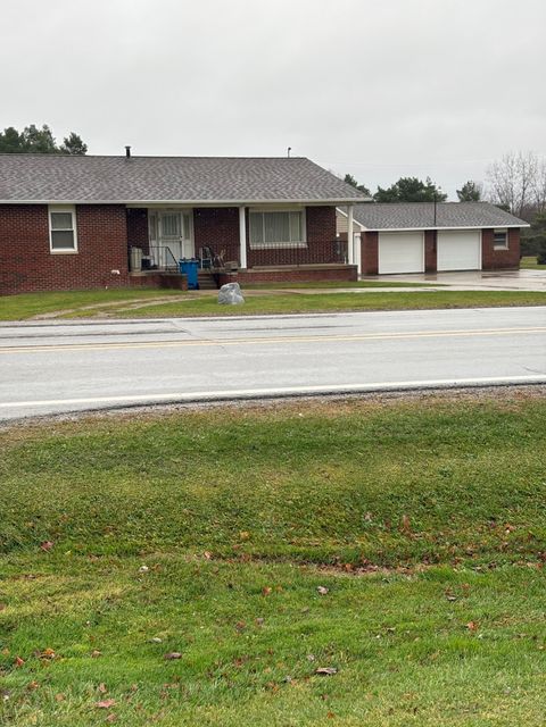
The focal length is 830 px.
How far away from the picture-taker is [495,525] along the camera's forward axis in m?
6.02

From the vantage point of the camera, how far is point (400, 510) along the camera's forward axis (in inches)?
241

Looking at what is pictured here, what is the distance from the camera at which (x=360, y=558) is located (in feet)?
18.4

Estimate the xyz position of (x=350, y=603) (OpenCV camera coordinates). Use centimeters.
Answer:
(46, 143, 493)

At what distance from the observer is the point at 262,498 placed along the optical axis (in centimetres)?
611

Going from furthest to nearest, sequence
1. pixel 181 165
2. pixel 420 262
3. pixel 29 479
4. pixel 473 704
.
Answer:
1. pixel 420 262
2. pixel 181 165
3. pixel 29 479
4. pixel 473 704

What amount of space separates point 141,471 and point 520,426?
3396 mm

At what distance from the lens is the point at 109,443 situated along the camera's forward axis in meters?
6.93

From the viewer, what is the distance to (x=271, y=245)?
1283 inches

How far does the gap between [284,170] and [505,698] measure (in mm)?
32172

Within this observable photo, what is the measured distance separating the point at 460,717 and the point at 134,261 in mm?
27340

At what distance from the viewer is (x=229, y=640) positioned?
4.38 metres

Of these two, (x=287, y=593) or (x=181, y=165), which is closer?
(x=287, y=593)

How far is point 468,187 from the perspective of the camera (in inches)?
2840

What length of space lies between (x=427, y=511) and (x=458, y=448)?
108cm

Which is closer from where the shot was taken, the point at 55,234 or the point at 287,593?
the point at 287,593

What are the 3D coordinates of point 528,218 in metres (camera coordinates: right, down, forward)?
(24.12, -13.70, 78.31)

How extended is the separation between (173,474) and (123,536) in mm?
875

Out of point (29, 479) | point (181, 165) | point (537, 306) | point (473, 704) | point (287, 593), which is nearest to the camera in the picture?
point (473, 704)

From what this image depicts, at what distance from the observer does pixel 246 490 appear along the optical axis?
620cm

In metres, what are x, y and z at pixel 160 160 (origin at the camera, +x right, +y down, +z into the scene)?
(-4.59, -8.32, 33.97)

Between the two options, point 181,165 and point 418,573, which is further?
point 181,165

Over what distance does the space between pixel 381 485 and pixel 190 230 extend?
1035 inches
